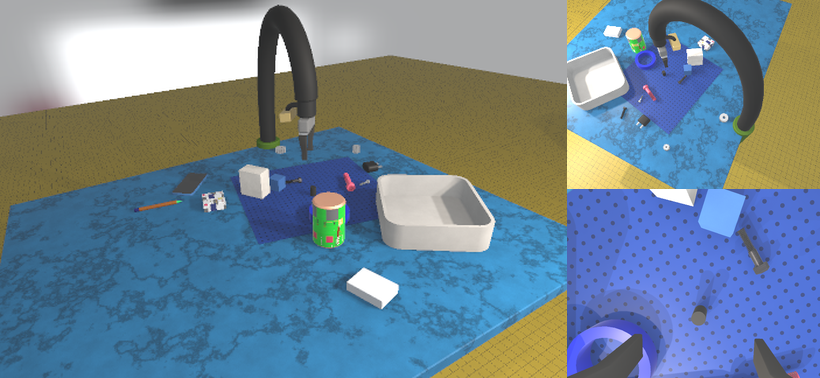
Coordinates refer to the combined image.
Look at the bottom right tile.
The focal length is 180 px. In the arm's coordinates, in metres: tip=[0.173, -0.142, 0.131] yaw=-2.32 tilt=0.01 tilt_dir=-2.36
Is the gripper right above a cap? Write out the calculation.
Cap: pixel (699, 315)
Going straight down, the gripper lands at: (707, 299)
Error right in the picture ~ -0.007 m
Error up in the picture ~ -0.013 m
Picture right, in the arm's axes = (cos(yaw), sin(yaw)) = (cos(-2.32), sin(-2.32)) = (-0.681, -0.732)
Picture up, in the arm's axes = (-sin(yaw), cos(yaw)) = (0.732, -0.681)
Move = error right * picture right + error up * picture up = -0.007 * (-0.681, -0.732) + (-0.013) * (0.732, -0.681) = (-0.005, 0.014) m
New position = tip + move = (0.173, -0.142) + (-0.005, 0.014) = (0.168, -0.128) m
Distance to move = sqrt((-0.005)**2 + 0.014**2) = 0.015 m
Lined up (within 0.02 m)? 0.015 < 0.02, so yes
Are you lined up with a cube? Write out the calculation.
Cube: pixel (720, 211)
Going straight down, the gripper lands at: (707, 299)
Error right in the picture ~ 0.013 m
Error up in the picture ~ 0.096 m
Picture right, in the arm's axes = (cos(yaw), sin(yaw)) = (cos(-2.32), sin(-2.32)) = (-0.681, -0.732)
Picture up, in the arm's axes = (-sin(yaw), cos(yaw)) = (0.732, -0.681)
Move = error right * picture right + error up * picture up = 0.013 * (-0.681, -0.732) + 0.096 * (0.732, -0.681) = (0.061, -0.075) m
New position = tip + move = (0.173, -0.142) + (0.061, -0.075) = (0.234, -0.217) m
Distance to move = sqrt(0.061**2 + (-0.075)**2) = 0.097 m
Lined up (within 0.02 m)? 0.097 >= 0.02, so no
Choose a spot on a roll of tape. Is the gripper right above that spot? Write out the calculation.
Roll of tape: pixel (619, 333)
Going straight down, the gripper lands at: (707, 299)
Error right in the picture ~ -0.100 m
Error up in the picture ~ -0.037 m
Picture right, in the arm's axes = (cos(yaw), sin(yaw)) = (cos(-2.32), sin(-2.32)) = (-0.681, -0.732)
Picture up, in the arm's axes = (-sin(yaw), cos(yaw)) = (0.732, -0.681)
Move = error right * picture right + error up * picture up = -0.100 * (-0.681, -0.732) + (-0.037) * (0.732, -0.681) = (0.041, 0.098) m
New position = tip + move = (0.173, -0.142) + (0.041, 0.098) = (0.214, -0.044) m
Distance to move = sqrt(0.041**2 + 0.098**2) = 0.106 m
Lined up (within 0.02 m)? 0.106 >= 0.02, so no
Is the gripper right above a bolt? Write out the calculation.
Bolt: pixel (753, 254)
Going straight down, the gripper lands at: (707, 299)
Error right in the picture ~ 0.052 m
Error up in the picture ~ 0.056 m
Picture right, in the arm's axes = (cos(yaw), sin(yaw)) = (cos(-2.32), sin(-2.32)) = (-0.681, -0.732)
Picture up, in the arm's axes = (-sin(yaw), cos(yaw)) = (0.732, -0.681)
Move = error right * picture right + error up * picture up = 0.052 * (-0.681, -0.732) + 0.056 * (0.732, -0.681) = (0.006, -0.076) m
New position = tip + move = (0.173, -0.142) + (0.006, -0.076) = (0.179, -0.218) m
Distance to move = sqrt(0.006**2 + (-0.076)**2) = 0.076 m
Lined up (within 0.02 m)? 0.076 >= 0.02, so no
